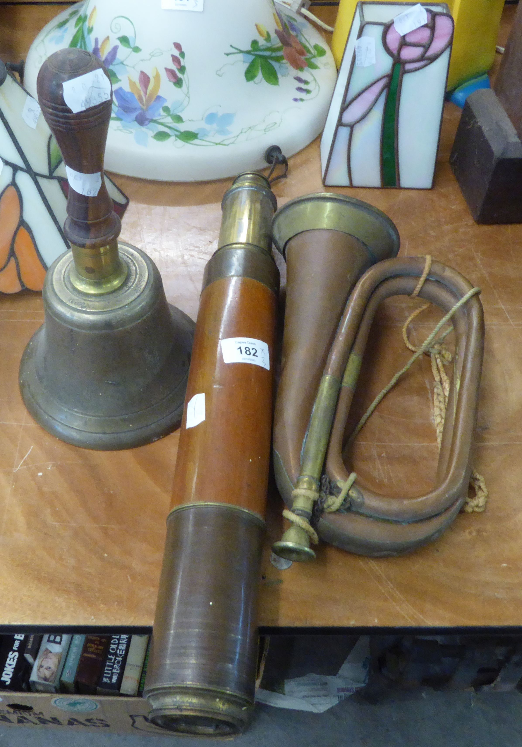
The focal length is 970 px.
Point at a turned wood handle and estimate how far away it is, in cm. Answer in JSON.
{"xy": [80, 146], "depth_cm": 64.7}
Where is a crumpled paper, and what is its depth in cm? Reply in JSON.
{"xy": [323, 685], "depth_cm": 102.3}
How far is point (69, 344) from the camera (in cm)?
75.5
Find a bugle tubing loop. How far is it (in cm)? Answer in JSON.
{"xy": [341, 379], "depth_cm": 78.4}
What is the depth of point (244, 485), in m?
0.723
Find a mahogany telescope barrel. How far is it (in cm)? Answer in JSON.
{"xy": [221, 486], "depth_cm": 71.7}
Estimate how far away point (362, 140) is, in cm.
99.6
